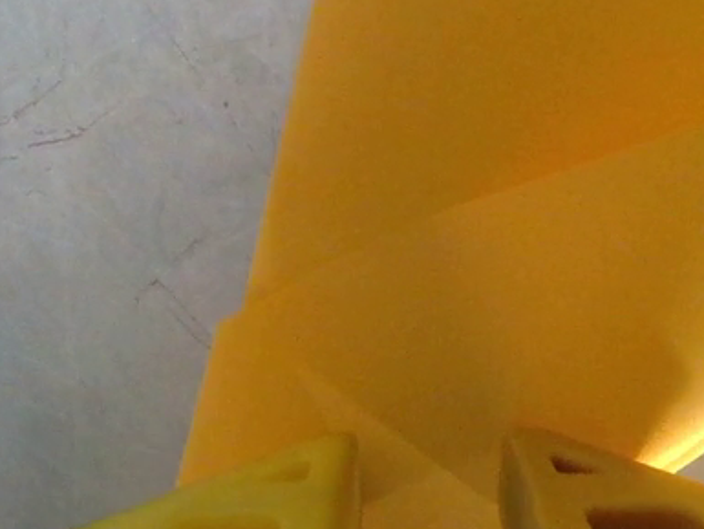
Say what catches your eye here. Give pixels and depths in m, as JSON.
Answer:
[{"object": "paper", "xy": [575, 125], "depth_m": 0.072}]

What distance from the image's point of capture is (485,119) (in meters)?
0.08

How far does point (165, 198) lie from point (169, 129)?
0.033 ft

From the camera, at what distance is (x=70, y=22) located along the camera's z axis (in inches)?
3.82

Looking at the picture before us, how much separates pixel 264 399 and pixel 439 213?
39mm

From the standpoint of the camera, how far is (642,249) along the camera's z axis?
7.2cm

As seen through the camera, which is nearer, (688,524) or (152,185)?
(688,524)

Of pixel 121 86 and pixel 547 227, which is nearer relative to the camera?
pixel 547 227

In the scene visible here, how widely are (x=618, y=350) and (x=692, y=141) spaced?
24 millimetres

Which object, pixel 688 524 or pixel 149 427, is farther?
pixel 149 427

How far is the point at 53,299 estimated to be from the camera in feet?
0.39

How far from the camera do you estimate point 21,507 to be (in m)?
0.14

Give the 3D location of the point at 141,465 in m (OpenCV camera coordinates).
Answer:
(-0.034, 0.032, 0.123)

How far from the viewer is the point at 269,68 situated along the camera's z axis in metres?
0.09

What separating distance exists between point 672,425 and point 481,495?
0.088 feet

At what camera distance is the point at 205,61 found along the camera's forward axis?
0.298 ft

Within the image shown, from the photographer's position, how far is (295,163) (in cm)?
9.0

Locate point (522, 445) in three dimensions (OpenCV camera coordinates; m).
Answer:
(0.020, 0.021, 0.084)
